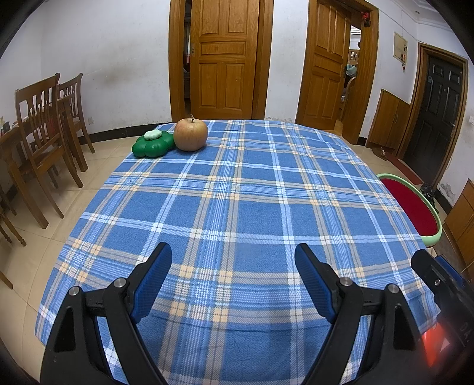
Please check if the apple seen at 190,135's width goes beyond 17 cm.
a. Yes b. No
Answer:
b.
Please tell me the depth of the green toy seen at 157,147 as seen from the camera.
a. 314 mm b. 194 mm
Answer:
a.
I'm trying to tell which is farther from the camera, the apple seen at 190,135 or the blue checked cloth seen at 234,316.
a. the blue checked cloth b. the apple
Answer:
b.
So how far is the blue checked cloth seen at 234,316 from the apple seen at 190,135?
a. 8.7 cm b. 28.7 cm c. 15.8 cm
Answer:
b.
